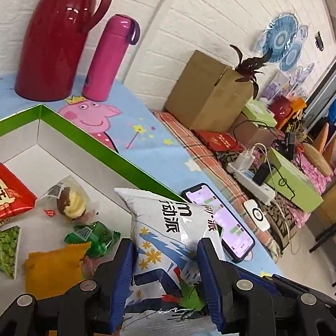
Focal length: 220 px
The segment joining the white snack bag at column 165, row 240 and the surface at column 94, row 186 has a length of 0.187 m.
Looking through the camera, the surface at column 195, row 90 is about 0.693 m away.
The white snack bag at column 165, row 240 has a depth from the camera of 0.115 m.
